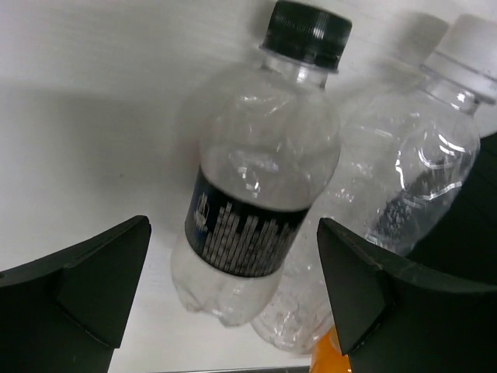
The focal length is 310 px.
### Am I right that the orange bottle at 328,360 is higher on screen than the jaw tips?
nope

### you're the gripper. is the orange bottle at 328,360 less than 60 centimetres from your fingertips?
yep

